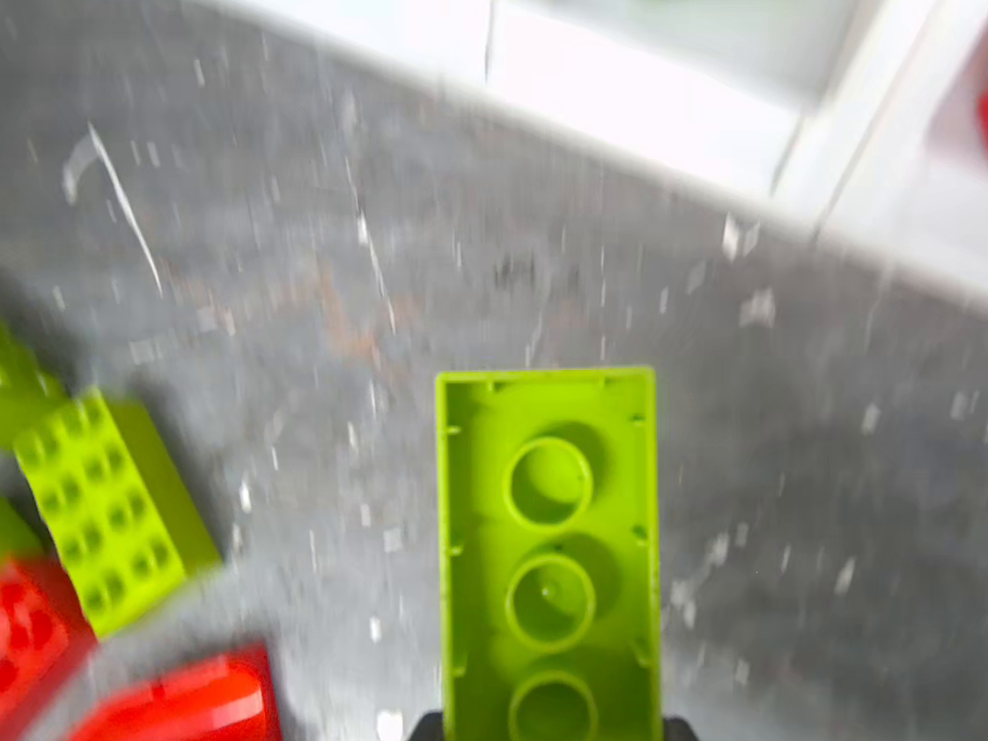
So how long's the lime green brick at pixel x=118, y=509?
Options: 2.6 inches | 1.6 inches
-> 2.6 inches
